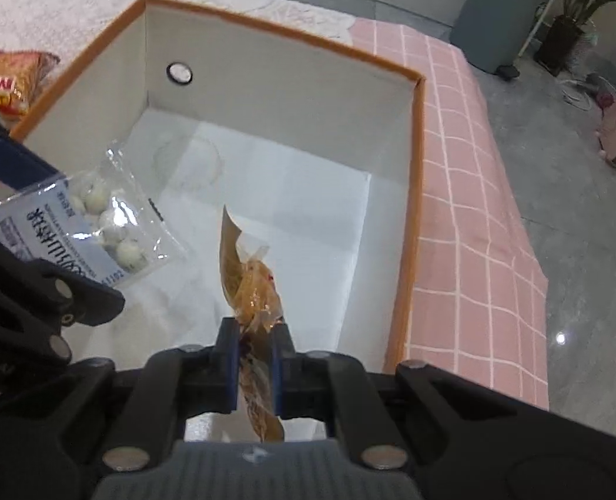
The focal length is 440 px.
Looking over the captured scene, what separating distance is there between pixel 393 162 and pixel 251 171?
118 millimetres

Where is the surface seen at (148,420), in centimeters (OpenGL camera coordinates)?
(-2.5, -2.9, -6.5)

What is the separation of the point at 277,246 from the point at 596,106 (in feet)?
5.921

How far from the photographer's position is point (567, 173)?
118.5 centimetres

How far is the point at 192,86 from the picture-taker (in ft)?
1.102

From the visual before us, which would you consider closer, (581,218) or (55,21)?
(55,21)

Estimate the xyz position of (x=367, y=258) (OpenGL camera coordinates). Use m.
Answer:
(0.041, -0.006, -0.305)

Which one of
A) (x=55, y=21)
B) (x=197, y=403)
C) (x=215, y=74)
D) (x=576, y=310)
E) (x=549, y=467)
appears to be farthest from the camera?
(x=576, y=310)

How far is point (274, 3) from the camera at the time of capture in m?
0.506

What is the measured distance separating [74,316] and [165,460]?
11.1cm

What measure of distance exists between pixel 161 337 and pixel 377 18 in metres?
1.405

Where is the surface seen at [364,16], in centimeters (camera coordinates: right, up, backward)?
(20.8, 78.1, -133.5)

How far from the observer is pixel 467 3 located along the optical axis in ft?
4.187

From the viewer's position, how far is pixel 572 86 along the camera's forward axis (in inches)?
59.19

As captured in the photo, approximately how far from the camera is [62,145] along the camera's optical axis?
0.241 metres

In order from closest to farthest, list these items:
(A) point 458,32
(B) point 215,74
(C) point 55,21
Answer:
(B) point 215,74 → (C) point 55,21 → (A) point 458,32

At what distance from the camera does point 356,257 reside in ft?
1.104

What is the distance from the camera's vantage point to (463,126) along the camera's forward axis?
1.510ft

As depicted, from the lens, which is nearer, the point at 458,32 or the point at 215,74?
the point at 215,74

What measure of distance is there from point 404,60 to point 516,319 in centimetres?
33.3

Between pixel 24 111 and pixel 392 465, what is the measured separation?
0.380 m

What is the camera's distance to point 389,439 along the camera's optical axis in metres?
0.065

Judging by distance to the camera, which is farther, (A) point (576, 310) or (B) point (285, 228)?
(A) point (576, 310)
